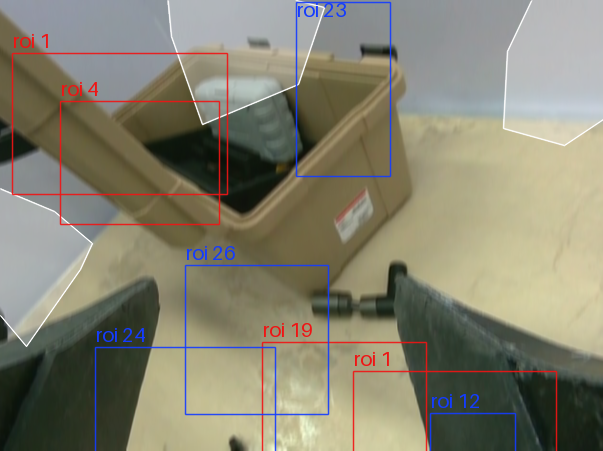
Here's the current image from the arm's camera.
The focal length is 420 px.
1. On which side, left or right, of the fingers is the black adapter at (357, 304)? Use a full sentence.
To bring the tool in line with the black adapter at (357, 304), nudge it right.
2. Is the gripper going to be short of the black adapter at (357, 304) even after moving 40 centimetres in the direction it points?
no
